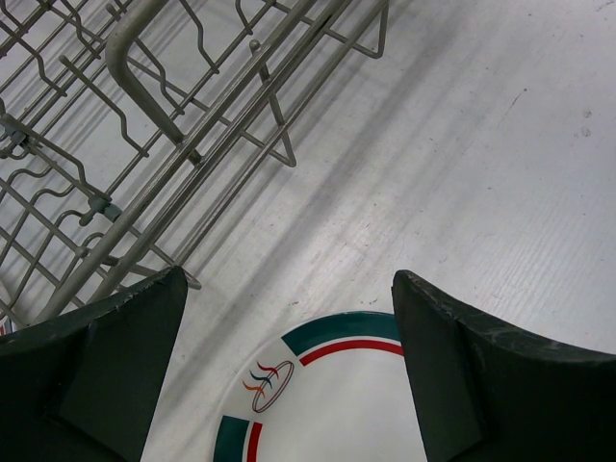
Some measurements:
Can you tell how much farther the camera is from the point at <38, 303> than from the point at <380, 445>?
2.3 inches

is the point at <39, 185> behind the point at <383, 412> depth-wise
yes

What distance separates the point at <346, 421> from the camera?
10.0 inches

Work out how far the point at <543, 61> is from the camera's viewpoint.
12.0 inches

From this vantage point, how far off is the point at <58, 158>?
13.1 inches

